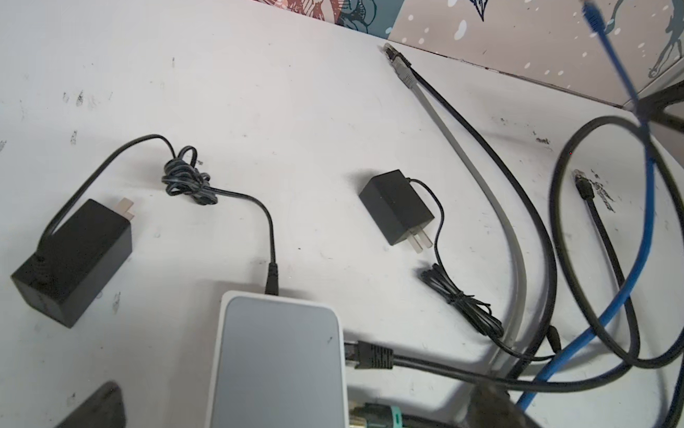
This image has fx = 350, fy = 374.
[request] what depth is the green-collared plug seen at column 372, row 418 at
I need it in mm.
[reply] Estimated at 199 millimetres.
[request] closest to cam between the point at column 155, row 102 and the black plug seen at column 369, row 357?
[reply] The black plug seen at column 369, row 357 is the nearer one.
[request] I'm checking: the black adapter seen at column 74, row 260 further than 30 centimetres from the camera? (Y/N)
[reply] N
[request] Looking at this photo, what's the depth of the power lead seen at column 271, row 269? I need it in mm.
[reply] It's roughly 229 millimetres from the lens.
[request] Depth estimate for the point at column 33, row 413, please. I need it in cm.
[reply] Estimated at 14 centimetres.
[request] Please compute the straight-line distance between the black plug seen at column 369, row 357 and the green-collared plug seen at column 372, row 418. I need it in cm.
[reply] My estimate is 3 centimetres.
